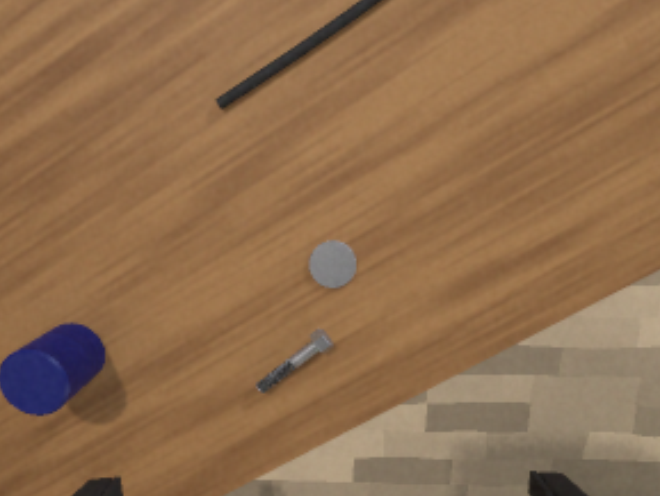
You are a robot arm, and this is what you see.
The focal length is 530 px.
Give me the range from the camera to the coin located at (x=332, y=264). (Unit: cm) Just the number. 22.6
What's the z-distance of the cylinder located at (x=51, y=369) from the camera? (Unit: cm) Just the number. 19.6
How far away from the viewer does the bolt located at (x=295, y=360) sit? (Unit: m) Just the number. 0.226
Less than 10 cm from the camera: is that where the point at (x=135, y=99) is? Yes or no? No.
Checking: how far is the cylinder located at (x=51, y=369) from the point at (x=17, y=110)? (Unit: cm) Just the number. 10.4
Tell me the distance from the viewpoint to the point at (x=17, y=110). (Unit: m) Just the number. 0.218
